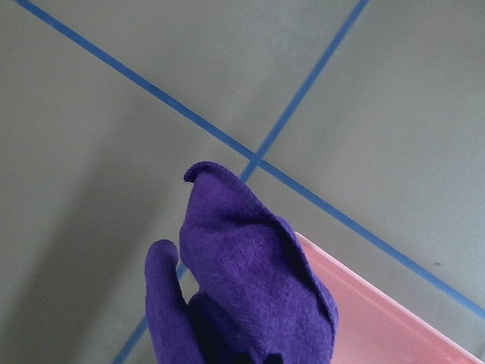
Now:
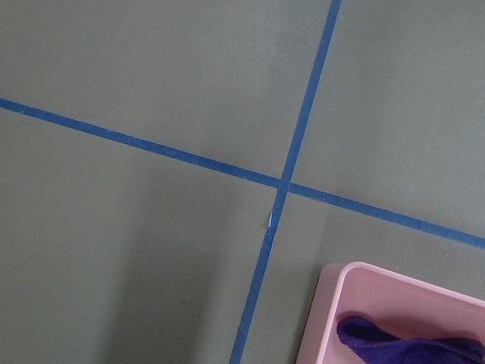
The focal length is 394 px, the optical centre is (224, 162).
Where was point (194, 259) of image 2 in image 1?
[165, 196]
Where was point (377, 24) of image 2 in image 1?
[373, 52]
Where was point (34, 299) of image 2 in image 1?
[19, 188]
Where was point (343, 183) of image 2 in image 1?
[303, 172]
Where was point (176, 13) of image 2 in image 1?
out of view
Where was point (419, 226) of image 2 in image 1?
[349, 224]
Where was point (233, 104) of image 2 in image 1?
[236, 79]
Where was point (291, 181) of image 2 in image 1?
[263, 158]
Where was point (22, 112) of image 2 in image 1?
[51, 24]
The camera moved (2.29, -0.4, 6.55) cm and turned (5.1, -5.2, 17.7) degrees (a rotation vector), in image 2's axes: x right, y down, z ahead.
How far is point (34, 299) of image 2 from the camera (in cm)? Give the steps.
In image 1: (19, 188)
Lens distortion: small
With the camera's turn undone = (19, 188) rotated by (-5.1, 5.2, -17.7) degrees = (81, 276)
Disparity in x = 81 - 34 = 47 px
Pixels from centre = 81 - 224 = -143 px
Depth = (focal length * move right - pixels from centre * move ahead) / disparity = (394 * 2.29 - (-143) * 6.55) / 47 = (902.26 - (-936.65)) / 47 = 1838.91 / 47 = 39.1 cm
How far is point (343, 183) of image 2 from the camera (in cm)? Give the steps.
In image 1: (303, 172)
Lens distortion: small
With the camera's turn undone = (303, 172) rotated by (-5.1, 5.2, -17.7) degrees = (346, 177)
Disparity in y = 177 - 183 = -6 px, too small to triangulate
Estimated depth ~ 39.1 cm
